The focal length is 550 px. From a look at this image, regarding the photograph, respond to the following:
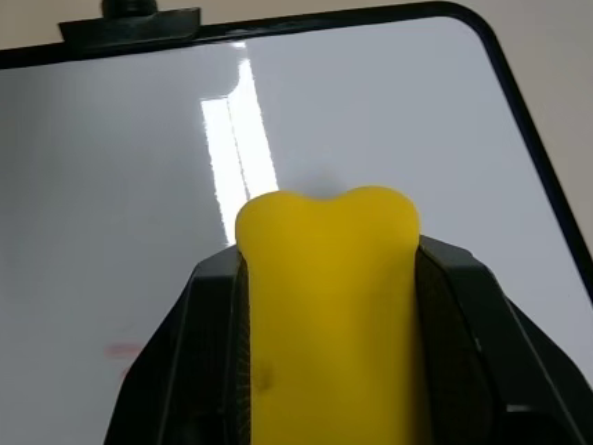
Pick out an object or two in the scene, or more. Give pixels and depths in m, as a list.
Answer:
- small yellow block eraser (325, 283): 0.091 m

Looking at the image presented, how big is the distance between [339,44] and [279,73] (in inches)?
0.66

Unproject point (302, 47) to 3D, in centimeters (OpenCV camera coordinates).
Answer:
(0.1, -4.2, 12.9)

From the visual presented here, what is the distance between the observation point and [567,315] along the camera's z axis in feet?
0.38

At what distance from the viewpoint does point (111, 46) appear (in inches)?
4.84

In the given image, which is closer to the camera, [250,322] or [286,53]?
[250,322]

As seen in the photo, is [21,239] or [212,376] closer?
[212,376]

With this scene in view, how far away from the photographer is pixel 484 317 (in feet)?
0.24

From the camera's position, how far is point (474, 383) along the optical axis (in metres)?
0.07

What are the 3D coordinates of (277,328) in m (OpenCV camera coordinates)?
(-0.003, 0.017, 0.088)

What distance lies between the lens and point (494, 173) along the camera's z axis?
0.411 feet

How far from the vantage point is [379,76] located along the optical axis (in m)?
0.13

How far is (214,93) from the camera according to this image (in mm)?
123

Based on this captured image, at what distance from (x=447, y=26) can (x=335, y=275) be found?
80 millimetres

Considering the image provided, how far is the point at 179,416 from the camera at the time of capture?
0.197 ft

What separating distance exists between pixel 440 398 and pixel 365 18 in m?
0.09

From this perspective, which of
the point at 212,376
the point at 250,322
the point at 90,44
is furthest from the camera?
the point at 90,44

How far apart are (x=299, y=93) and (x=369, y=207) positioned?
41 mm
